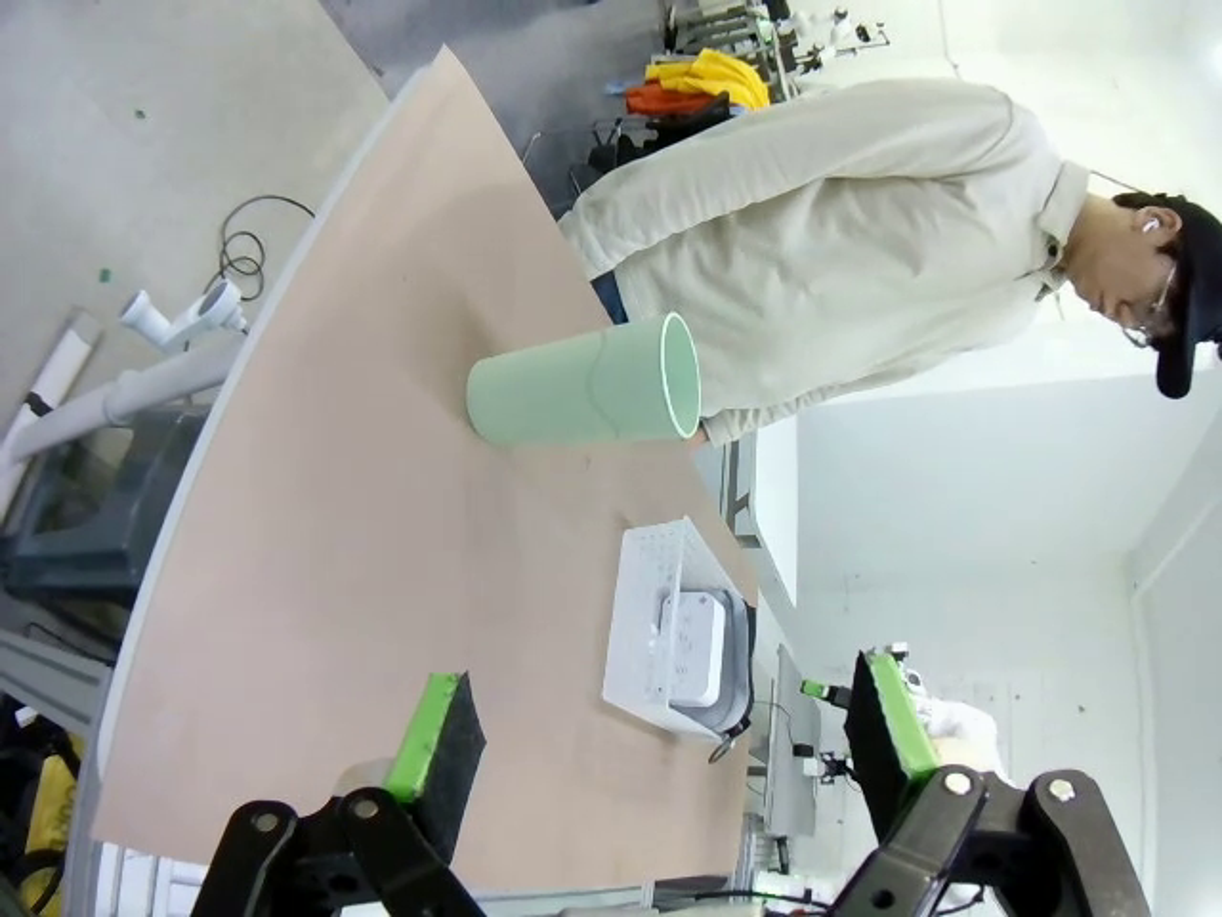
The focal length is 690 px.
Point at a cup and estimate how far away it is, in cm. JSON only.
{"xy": [583, 383], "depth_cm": 45.6}
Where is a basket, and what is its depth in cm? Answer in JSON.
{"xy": [638, 595], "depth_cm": 72.1}
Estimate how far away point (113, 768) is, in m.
0.223
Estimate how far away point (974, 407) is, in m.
2.300
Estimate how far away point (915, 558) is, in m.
3.292
